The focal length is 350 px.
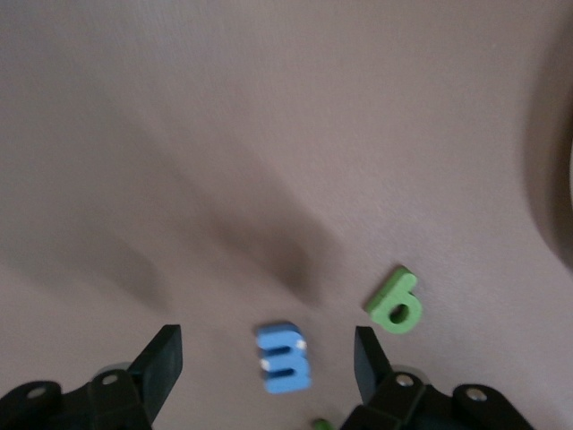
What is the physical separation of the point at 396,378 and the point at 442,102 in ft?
0.419

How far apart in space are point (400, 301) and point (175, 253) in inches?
4.63

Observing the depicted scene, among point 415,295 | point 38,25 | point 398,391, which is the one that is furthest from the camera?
point 415,295

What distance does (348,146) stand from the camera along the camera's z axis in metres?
0.168

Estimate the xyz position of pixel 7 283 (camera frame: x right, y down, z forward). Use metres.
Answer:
(-0.138, 0.032, 0.169)

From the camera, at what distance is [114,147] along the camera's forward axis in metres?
0.159

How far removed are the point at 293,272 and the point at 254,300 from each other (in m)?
0.025

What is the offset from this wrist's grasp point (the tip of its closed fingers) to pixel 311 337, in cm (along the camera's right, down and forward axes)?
(2.2, 0.2, 2.5)

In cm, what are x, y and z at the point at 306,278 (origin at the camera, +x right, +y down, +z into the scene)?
(0.9, 3.1, 18.1)

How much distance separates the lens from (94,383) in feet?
0.351

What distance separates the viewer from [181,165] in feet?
0.535

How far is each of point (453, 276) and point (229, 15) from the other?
17.1 cm

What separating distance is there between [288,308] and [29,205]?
0.135 m

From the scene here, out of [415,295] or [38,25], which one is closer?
[38,25]

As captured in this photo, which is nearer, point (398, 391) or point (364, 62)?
point (398, 391)

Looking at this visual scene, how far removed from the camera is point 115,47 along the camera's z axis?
0.150m

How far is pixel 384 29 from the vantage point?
0.516 ft

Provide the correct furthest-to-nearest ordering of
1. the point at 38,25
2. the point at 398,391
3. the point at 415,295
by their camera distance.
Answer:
1. the point at 415,295
2. the point at 38,25
3. the point at 398,391

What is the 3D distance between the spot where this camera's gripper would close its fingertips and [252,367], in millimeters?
34

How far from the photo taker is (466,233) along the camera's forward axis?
0.183 meters

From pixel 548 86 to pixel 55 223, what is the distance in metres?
0.248

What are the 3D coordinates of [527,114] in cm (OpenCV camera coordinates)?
(11.9, -5.2, 17.1)

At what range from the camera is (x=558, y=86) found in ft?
0.556

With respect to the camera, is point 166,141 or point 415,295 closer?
point 166,141

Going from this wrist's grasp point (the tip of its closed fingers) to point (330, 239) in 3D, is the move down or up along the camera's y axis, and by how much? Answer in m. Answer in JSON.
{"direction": "up", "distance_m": 0.052}

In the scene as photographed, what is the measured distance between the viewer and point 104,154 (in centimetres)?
15.9

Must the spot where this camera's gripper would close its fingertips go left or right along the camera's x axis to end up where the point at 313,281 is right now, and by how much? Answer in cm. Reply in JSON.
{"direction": "right", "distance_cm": 2.3}
